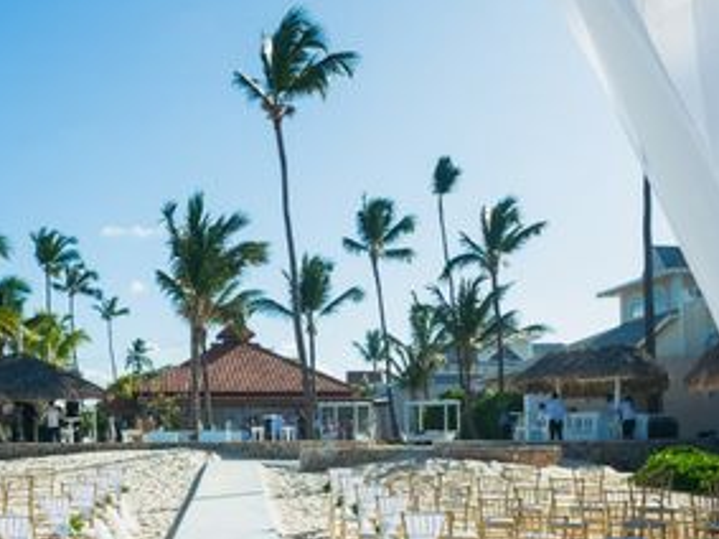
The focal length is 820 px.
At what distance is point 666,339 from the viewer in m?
32.6

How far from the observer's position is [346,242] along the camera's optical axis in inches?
1647

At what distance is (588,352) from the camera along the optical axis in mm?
24993

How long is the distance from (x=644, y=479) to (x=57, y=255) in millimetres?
42272

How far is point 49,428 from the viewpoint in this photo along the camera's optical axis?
2716 centimetres

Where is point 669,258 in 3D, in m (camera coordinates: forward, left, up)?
(37.80, -12.51, 0.13)

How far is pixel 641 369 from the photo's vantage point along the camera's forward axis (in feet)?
79.9

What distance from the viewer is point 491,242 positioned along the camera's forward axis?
40.4 meters

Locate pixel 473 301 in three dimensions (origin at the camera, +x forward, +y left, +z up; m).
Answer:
(39.30, -4.96, -1.66)

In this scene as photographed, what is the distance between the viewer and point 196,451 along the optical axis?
25.0m

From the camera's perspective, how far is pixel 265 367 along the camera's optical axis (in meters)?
41.3

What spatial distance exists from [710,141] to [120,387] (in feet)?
140

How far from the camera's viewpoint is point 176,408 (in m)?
39.7

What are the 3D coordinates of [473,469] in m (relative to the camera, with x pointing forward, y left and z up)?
(18.20, -2.43, -4.40)
